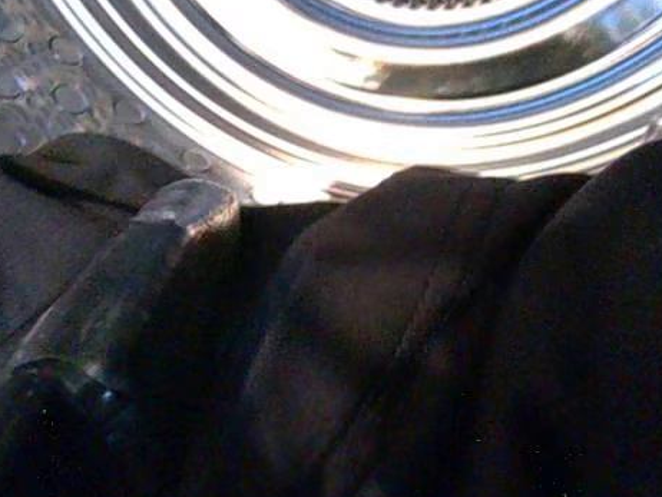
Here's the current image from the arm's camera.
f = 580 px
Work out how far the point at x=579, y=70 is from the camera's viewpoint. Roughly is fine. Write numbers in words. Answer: thirty-eight centimetres
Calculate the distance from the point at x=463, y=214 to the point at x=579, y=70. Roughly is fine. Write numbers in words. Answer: thirty-four centimetres
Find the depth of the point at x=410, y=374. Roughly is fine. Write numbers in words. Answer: eight centimetres
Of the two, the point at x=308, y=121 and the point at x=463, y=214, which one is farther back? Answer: the point at x=308, y=121
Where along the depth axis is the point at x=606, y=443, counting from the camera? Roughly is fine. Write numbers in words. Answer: seven centimetres
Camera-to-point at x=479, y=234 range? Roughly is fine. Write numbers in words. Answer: nine centimetres
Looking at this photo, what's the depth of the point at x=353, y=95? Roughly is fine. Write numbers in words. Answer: forty-two centimetres
